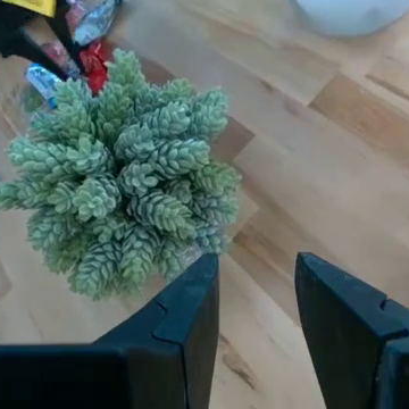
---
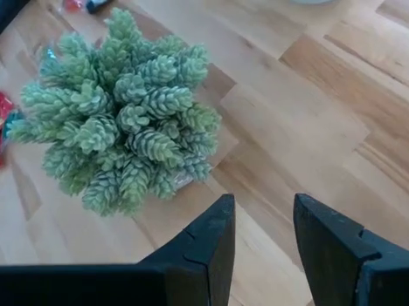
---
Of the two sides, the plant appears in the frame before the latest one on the left.
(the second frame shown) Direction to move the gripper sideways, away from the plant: right.
